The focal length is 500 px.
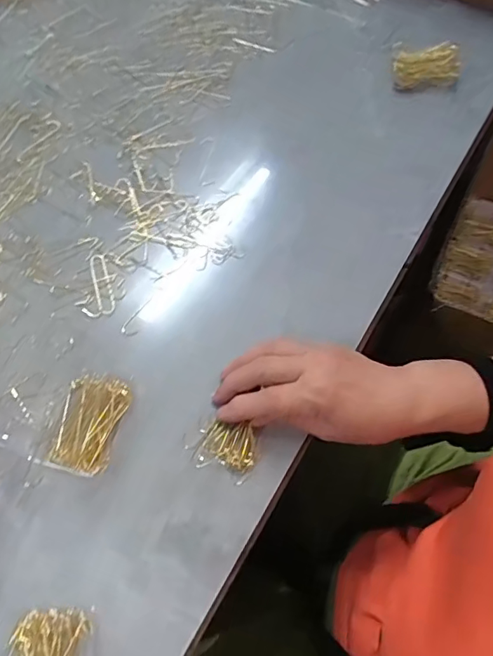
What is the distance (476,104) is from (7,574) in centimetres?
65.3

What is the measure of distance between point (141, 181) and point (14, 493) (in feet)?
1.004

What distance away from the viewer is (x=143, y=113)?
1.779ft

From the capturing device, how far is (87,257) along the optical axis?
0.450 metres

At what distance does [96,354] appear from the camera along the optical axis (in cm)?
40.2

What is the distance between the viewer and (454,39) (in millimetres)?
567

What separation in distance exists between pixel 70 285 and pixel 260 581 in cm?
38.6

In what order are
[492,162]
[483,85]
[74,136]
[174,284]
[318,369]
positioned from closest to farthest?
[318,369] < [174,284] < [74,136] < [483,85] < [492,162]

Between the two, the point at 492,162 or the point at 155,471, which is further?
the point at 492,162

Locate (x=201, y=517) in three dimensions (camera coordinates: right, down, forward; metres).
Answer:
(-0.031, 0.133, 0.348)

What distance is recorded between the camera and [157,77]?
580 millimetres

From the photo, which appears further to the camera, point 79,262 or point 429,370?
point 79,262

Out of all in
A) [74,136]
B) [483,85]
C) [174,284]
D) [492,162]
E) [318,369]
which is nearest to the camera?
[318,369]

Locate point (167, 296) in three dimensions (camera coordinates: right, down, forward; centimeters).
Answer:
(-7.0, -2.8, 43.8)

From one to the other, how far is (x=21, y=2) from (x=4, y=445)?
0.590m

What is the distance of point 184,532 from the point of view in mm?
342

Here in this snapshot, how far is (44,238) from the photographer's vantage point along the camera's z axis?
1.516 feet

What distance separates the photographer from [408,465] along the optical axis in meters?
0.529

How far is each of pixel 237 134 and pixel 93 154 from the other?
0.153 meters

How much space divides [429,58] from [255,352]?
1.409 feet

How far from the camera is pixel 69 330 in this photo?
415mm

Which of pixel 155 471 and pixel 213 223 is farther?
pixel 213 223

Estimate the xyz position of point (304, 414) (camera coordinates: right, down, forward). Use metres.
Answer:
(0.041, 0.061, 0.346)
